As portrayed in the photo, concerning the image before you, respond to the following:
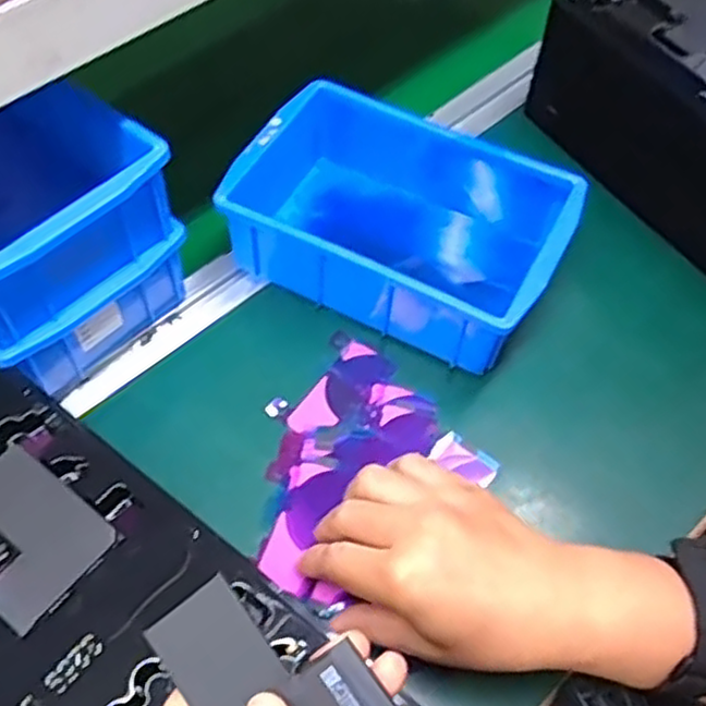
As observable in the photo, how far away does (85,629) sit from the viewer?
12.50 inches

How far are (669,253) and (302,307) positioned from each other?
0.856ft

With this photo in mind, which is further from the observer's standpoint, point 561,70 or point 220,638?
point 561,70

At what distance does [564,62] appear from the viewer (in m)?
0.572

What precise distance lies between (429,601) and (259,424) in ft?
0.551

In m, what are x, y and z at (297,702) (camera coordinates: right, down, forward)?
(-0.019, 0.123, 0.258)

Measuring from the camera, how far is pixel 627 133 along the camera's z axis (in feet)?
1.802

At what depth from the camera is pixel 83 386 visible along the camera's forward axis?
476 mm

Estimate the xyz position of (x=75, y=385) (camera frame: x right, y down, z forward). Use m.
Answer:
(-0.172, 0.020, 0.466)

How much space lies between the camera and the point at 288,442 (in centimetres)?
44.5

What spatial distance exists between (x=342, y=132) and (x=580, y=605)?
0.355m

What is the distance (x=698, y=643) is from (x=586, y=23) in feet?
1.329

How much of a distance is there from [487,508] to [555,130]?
1.174 feet

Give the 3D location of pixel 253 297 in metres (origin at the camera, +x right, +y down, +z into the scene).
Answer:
(-0.068, -0.036, 0.516)

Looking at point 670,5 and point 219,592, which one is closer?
point 219,592

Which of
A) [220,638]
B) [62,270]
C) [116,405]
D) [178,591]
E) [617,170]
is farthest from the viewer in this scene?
[617,170]

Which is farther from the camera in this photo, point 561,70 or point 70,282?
point 561,70

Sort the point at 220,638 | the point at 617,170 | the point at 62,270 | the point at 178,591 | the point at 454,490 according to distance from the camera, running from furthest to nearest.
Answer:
the point at 617,170, the point at 62,270, the point at 454,490, the point at 178,591, the point at 220,638

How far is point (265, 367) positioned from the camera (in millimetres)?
477

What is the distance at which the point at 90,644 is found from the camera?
31.2 cm

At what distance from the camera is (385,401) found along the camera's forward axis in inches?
18.33

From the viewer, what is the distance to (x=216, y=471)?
0.432 m

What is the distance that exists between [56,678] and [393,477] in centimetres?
17.5
